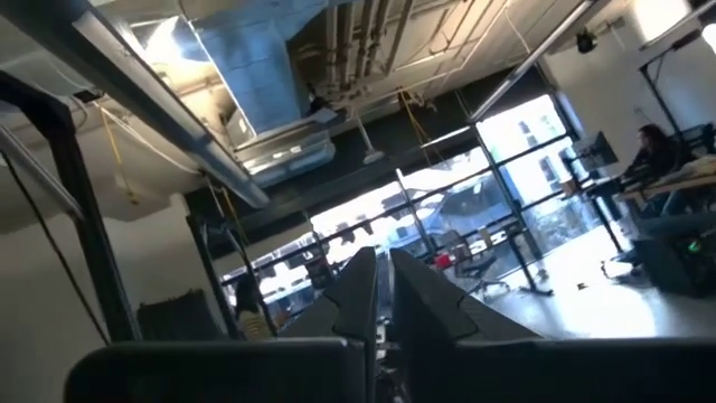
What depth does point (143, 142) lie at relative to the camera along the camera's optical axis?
3.383m

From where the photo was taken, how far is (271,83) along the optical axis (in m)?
2.758

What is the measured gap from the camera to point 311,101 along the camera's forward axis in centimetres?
339.1

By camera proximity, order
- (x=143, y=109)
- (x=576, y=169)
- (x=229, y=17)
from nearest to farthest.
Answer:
(x=143, y=109) < (x=229, y=17) < (x=576, y=169)

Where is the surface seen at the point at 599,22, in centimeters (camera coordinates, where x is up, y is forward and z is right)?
(171.0, 344.4, 232.7)

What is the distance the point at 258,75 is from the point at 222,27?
53.4 cm

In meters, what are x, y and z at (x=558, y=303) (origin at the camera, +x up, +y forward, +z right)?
(-0.943, 3.293, 1.847)

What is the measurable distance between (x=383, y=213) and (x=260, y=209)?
1.517m

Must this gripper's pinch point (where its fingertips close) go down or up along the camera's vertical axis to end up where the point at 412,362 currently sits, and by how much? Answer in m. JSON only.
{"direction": "down", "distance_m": 0.020}

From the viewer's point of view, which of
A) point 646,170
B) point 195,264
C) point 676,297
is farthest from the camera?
point 195,264

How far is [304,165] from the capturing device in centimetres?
436.6

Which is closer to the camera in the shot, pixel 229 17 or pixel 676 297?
pixel 229 17

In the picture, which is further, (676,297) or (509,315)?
(509,315)

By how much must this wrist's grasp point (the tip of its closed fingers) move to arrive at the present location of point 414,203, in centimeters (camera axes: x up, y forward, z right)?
(-0.9, 433.8, 69.1)

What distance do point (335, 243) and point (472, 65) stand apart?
2.628 meters

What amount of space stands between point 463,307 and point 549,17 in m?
4.601

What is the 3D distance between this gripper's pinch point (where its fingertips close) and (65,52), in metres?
1.526

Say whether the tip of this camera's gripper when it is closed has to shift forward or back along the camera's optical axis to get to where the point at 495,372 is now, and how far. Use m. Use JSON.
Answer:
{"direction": "back", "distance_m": 0.060}

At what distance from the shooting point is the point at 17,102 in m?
0.633

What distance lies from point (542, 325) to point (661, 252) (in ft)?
3.377

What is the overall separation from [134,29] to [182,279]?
3.141 metres

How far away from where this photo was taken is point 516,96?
449.5cm

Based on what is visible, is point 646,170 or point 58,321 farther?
point 58,321

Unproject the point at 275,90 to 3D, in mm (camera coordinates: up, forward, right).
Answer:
(872, 2847, -641)

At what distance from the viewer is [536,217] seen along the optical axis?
167.91 inches

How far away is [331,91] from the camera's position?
11.170 feet

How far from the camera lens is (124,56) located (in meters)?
1.350
